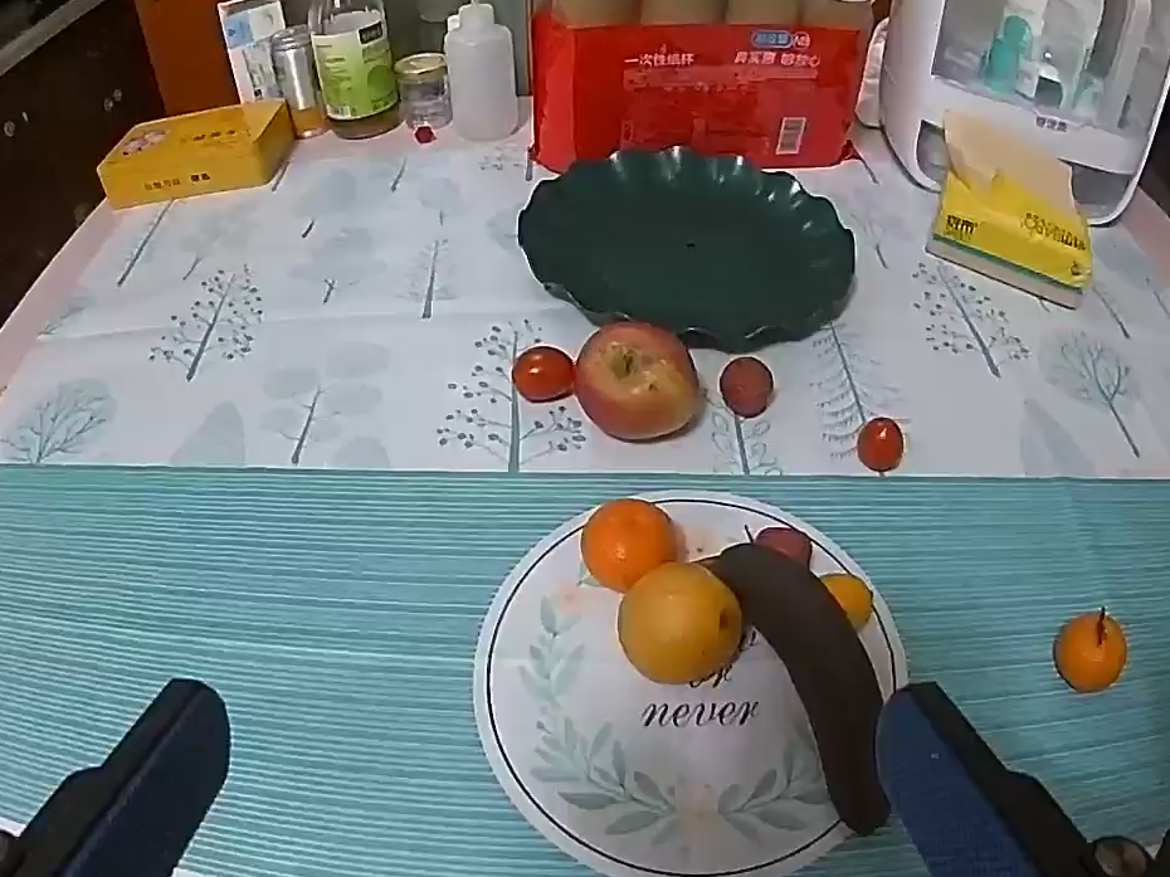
Listing the blackened banana and the apple by position from left to right, someone accidentally reversed the order. Which ended up last, the apple or the blackened banana?
(A) the blackened banana (B) the apple
Answer: B
If objects in the photo were listed from top to bottom, which of the yellow tissue pack or the blackened banana would come later?
(A) the blackened banana (B) the yellow tissue pack
Answer: A
If the yellow tissue pack rolls and bumps the apple, does the apple get pushed right or left as the camera sees it?
(A) left (B) right
Answer: A
Which way, left or right, should the yellow tissue pack be pushed, as seen from the camera, to bring it to the middle of the picture?
(A) left (B) right
Answer: A
Scrolling through this picture from its upper end, which of the loose tangerine at (1091, 652) or the apple do you come across first?
(A) the apple (B) the loose tangerine
Answer: A
